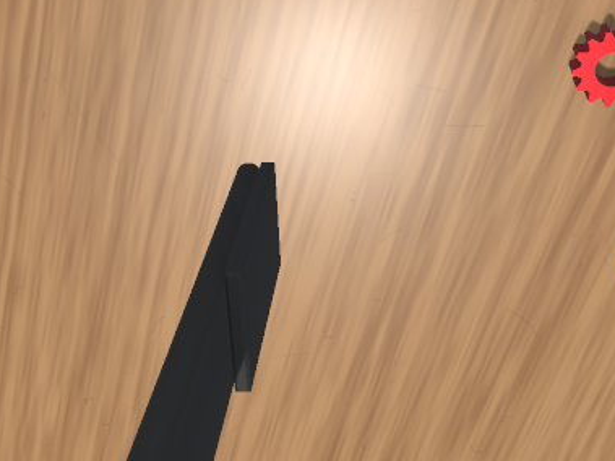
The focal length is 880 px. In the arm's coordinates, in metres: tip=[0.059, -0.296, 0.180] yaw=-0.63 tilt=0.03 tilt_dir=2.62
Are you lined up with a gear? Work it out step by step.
Gear: pixel (612, 83)
Going straight down, the gripper lands at: (446, 34)
Offset right in the picture ≈ 0.049 m
Offset up in the picture ≈ -0.013 m
Picture right, in the arm's axes = (cos(yaw), sin(yaw)) = (cos(-0.63), sin(-0.63)) = (0.808, -0.589)
Picture up, in the arm's axes = (-sin(yaw), cos(yaw)) = (0.589, 0.808)
Move = offset right × picture right + offset up × picture up = 0.049 × (0.808, -0.589) + (-0.013) × (0.589, 0.808) = (0.032, -0.039) m
Goal = tip + move = (0.059, -0.296) + (0.032, -0.039) = (0.091, -0.335) m
Distance to move = √(0.032² + (-0.039)²) = 0.050 m
Lined up (within 0.02 m)? 0.050 ≥ 0.02, so no
